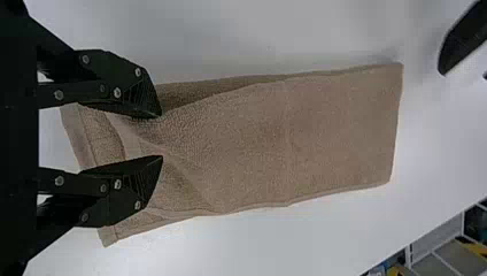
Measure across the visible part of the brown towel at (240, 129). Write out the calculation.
Real span ≈ 16.1 cm
Edge pixels: (229, 79), (257, 206)
Span in pixels = sqrt((257 - 229)^2 + (206 - 79)^2) = 130 px
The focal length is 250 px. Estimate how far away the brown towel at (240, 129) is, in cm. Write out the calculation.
Distance from the camera = focal length * real span / span in pixels = 250 * 16.1 / 130 = 31.0 cm
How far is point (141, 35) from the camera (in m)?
0.24
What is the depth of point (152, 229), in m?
0.29
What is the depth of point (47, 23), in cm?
21.5
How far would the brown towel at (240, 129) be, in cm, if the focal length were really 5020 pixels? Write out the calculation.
Distance from the camera = focal length * real span / span in pixels = 5020 * 16.1 / 130 = 621.7 cm
